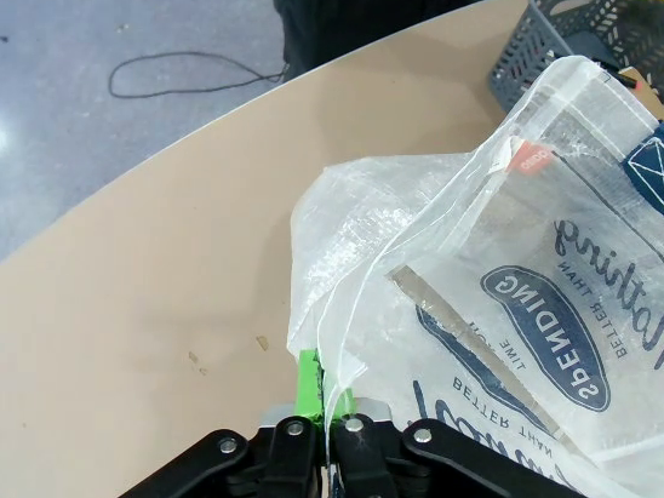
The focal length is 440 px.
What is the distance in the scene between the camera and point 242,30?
1393mm

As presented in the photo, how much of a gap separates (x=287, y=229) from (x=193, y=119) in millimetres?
1105

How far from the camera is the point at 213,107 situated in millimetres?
1327

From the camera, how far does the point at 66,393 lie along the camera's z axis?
1.074 feet

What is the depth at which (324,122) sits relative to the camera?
38.7 centimetres

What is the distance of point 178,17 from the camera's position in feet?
4.56

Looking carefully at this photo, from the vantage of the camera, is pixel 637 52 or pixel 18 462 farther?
pixel 637 52

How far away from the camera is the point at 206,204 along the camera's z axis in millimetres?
366

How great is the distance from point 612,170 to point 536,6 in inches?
7.50

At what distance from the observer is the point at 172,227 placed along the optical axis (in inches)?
14.20

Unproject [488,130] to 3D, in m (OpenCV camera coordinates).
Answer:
(0.152, -0.117, 0.400)

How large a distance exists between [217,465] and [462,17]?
480 millimetres

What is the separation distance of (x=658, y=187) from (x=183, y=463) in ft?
0.74

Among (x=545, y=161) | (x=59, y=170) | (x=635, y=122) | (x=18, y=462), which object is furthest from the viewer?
(x=59, y=170)

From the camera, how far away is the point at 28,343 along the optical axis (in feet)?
1.08

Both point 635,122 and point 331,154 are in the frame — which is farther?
point 331,154

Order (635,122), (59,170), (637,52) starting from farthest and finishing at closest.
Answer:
(59,170) → (637,52) → (635,122)

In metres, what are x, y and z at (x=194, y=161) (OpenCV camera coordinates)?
(-0.122, -0.077, 0.372)

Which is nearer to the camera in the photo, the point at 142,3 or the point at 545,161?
the point at 545,161

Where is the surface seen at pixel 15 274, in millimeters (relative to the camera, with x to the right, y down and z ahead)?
(-300, 22, 339)

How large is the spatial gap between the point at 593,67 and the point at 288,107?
0.28 meters

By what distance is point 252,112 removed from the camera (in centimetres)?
38.4

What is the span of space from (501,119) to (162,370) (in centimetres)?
39.1
